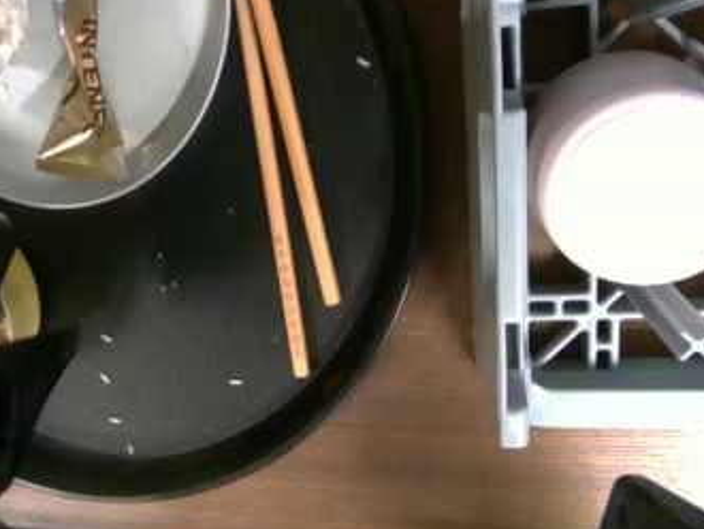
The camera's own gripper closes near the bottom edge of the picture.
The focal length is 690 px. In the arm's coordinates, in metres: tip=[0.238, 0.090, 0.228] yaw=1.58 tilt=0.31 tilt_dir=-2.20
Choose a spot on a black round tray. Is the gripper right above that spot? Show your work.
Black round tray: at (178, 408)
Where the gripper would land: (394, 213)
Offset right in the picture ≈ -0.109 m
Offset up in the picture ≈ -0.113 m
Picture right, in the arm's axes = (cos(yaw), sin(yaw)) = (cos(1.58), sin(1.58)) = (-0.009, 1.000)
Picture up, in the arm's axes = (-sin(yaw), cos(yaw)) = (-1.000, -0.009)
Move = offset right × picture right + offset up × picture up = -0.109 × (-0.009, 1.000) + (-0.113) × (-1.000, -0.009) = (0.114, -0.108) m
Goal = tip + move = (0.238, 0.090) + (0.114, -0.108) = (0.352, -0.018) m
Length of the move = √(0.114² + (-0.108)²) = 0.157 m
Lined up (within 0.02 m)? 0.157 ≥ 0.02, so no
